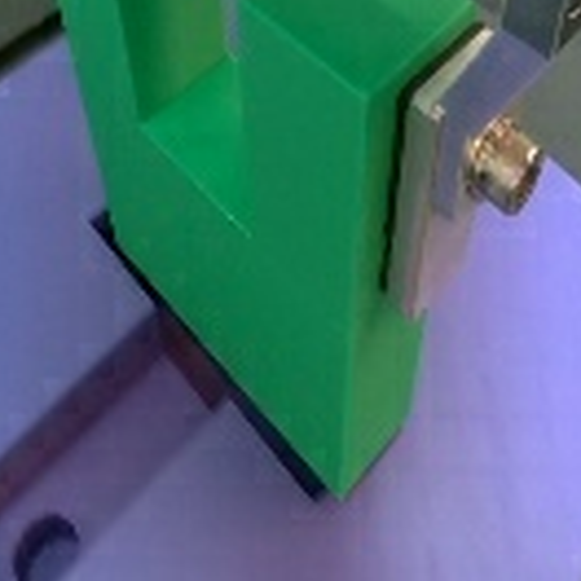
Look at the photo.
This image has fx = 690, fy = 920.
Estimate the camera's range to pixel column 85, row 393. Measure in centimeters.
Approx. 20.9 centimeters.
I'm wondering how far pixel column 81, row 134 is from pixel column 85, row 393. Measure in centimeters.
Approx. 7.6 centimeters.
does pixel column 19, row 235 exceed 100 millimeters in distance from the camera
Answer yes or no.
Yes.
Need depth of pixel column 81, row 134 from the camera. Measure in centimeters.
Approx. 24.7 centimeters.
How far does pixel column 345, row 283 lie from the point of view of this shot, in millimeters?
Approx. 133 millimeters.
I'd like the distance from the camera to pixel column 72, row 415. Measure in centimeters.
Approx. 21.0 centimeters.
